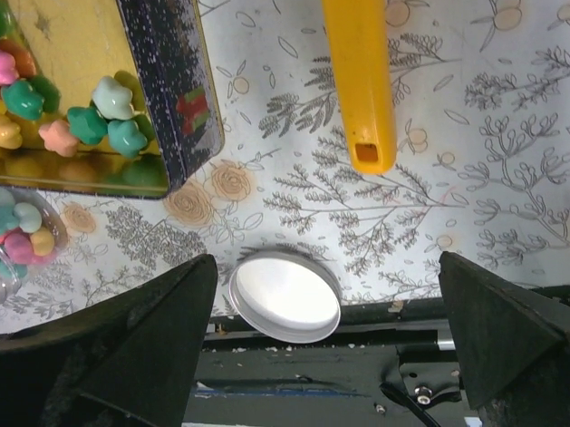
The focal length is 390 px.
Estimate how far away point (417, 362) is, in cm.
29.2
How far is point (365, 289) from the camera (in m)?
0.275
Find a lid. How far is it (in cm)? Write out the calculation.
Pixel: (285, 295)
Opposite edges: (229, 285), (340, 308)
Apparent span = √((340 - 229)² + (308 - 285)²) = 113 px
Actual span ≈ 8.7 cm
Distance from the camera = focal length · actual span / apparent span = 390 · 8.7 / 113 = 30.0 cm
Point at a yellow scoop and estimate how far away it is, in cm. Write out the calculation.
Pixel: (360, 73)
Opposite edges: (335, 84), (391, 80)
Apparent span = √((391 - 335)² + (84 - 80)²) = 56 px
Actual span ≈ 2.4 cm
Distance from the camera = focal length · actual span / apparent span = 390 · 2.4 / 56 = 16.7 cm
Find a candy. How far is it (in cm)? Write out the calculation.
Pixel: (86, 123)
Opposite edges: (68, 126), (106, 125)
Apparent span = √((106 - 68)² + (126 - 125)²) = 38 px
Actual span ≈ 2.2 cm
Distance from the camera = focal length · actual span / apparent span = 390 · 2.2 / 38 = 22.6 cm
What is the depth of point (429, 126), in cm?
20.2
